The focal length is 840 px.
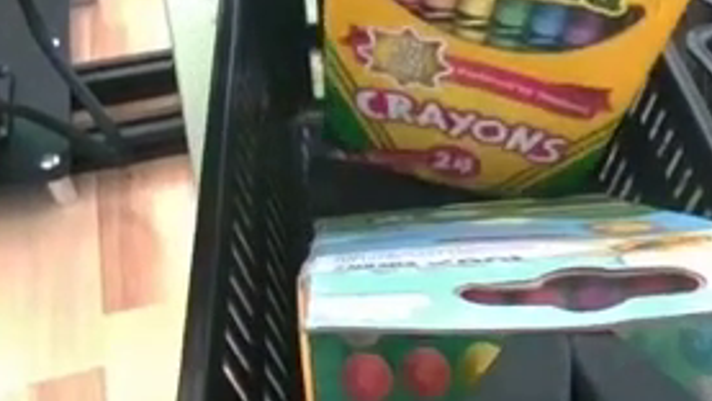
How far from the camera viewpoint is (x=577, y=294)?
0.363 ft

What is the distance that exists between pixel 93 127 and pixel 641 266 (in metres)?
0.413

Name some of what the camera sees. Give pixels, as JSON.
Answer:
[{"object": "black mesh tray", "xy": [227, 253]}]

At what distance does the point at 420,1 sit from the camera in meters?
0.175

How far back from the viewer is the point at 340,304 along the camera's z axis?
116mm

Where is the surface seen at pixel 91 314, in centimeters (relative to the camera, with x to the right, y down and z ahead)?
(-12.1, 5.4, 41.5)

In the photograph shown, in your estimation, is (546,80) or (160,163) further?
(160,163)

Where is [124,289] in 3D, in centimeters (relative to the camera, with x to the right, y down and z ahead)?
(-10.9, 4.3, 42.4)

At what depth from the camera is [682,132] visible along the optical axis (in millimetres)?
184

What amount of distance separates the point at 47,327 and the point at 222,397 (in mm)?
290

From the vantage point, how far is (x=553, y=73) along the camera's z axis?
180mm

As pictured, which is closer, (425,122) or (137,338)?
(425,122)

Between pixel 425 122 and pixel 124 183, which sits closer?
pixel 425 122

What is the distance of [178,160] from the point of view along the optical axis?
1.594 feet

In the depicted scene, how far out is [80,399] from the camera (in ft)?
1.256

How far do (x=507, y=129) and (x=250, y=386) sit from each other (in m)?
0.084

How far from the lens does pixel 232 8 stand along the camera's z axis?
0.770 feet

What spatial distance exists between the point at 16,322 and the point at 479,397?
37.8 cm
